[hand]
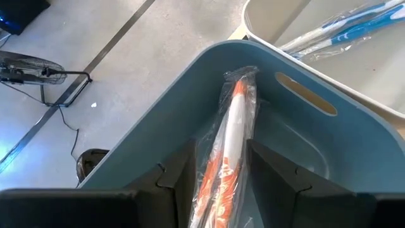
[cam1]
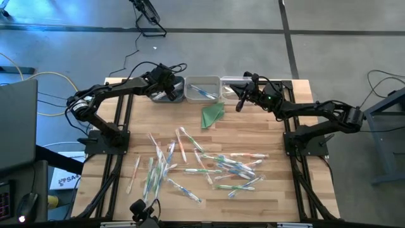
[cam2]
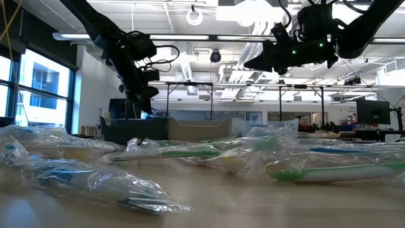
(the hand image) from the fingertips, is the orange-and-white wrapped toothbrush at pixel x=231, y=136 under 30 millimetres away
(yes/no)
no
